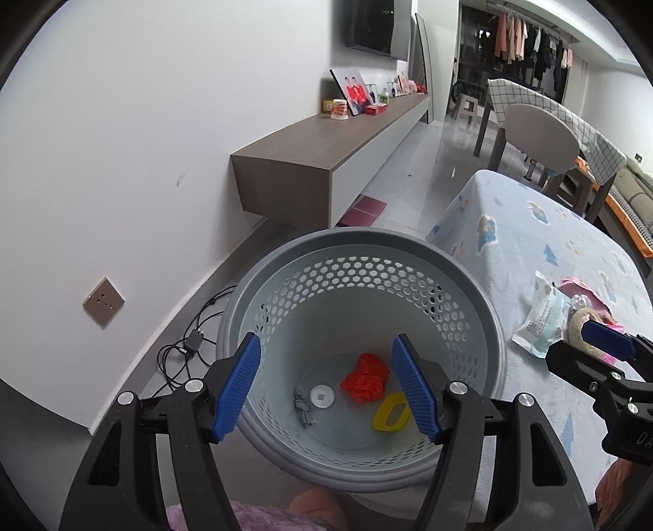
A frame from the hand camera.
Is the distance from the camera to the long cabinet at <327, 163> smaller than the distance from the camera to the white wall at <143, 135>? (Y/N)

N

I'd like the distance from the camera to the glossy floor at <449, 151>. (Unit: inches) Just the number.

71.7

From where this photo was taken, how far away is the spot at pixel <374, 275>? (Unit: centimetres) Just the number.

32.0

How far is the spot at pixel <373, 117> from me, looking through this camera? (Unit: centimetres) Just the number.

94.0

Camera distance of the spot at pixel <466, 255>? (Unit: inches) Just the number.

15.4

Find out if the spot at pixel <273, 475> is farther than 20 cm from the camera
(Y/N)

Y

